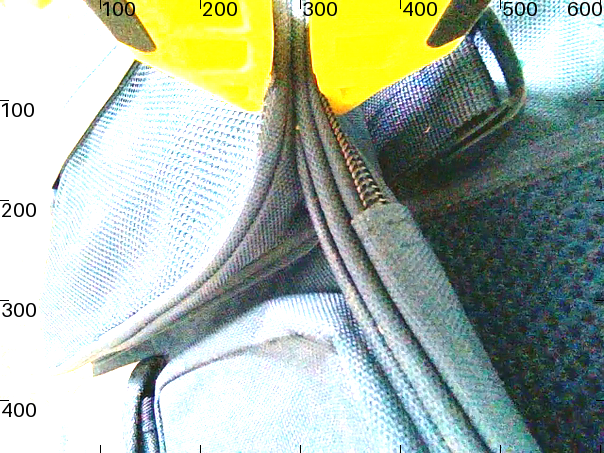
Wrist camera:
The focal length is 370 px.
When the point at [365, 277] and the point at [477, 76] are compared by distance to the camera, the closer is the point at [365, 277].
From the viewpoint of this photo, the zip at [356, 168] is 7.7 centimeters away.
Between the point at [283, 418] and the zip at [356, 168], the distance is 8.4 centimeters.
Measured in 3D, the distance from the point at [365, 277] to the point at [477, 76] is 6.5 centimeters.
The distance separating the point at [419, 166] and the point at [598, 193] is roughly 4.3 centimeters.
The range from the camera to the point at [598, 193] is 8.4 centimeters.
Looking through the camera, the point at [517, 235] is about 9.5 centimeters away.
